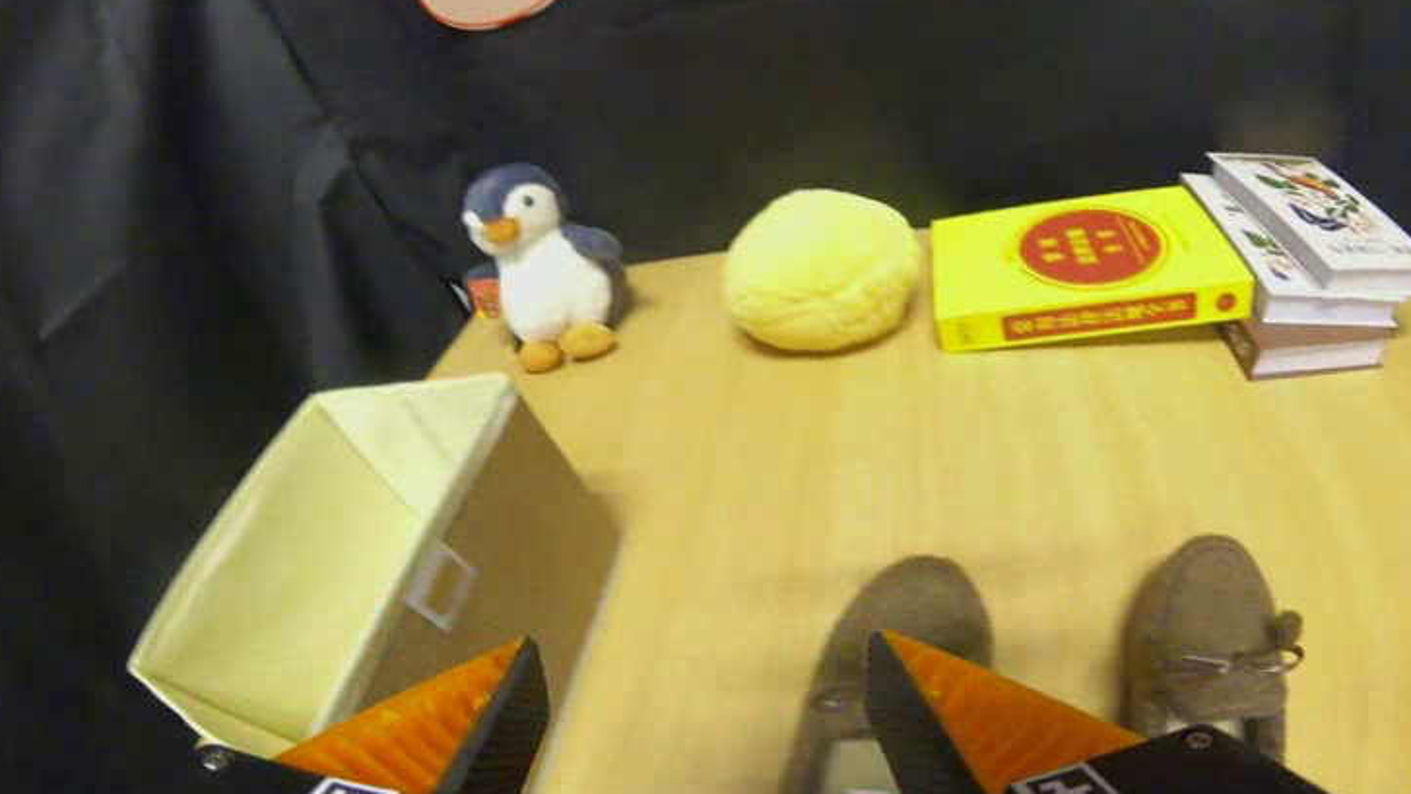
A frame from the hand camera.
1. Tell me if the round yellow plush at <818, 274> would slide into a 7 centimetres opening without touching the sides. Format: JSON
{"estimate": false}
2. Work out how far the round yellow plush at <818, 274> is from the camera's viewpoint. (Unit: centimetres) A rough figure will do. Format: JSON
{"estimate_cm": 48}
